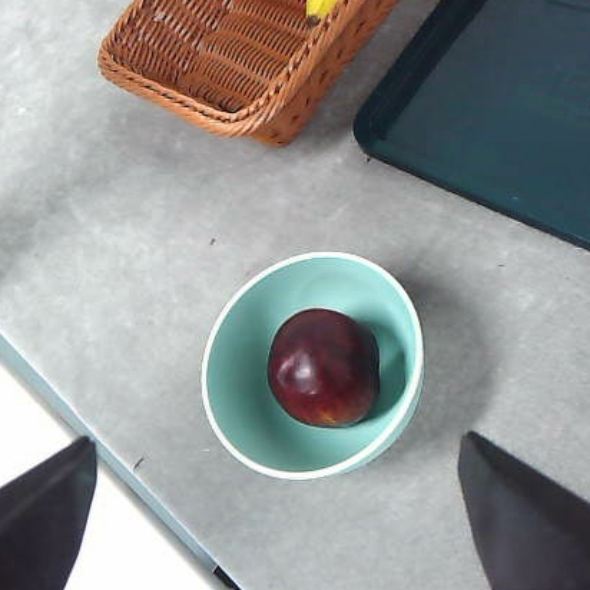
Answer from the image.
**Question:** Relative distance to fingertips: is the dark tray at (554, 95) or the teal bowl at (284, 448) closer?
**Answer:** The teal bowl

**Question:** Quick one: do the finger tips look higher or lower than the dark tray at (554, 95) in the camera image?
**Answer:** Lower

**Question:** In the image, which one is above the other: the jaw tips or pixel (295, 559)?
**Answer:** The jaw tips

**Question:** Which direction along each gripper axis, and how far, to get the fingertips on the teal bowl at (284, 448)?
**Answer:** Right: 0.003 m, down: 0.124 m and forward: 0.184 m

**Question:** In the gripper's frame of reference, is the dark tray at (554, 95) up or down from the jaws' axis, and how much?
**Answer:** Up: 0.047 m

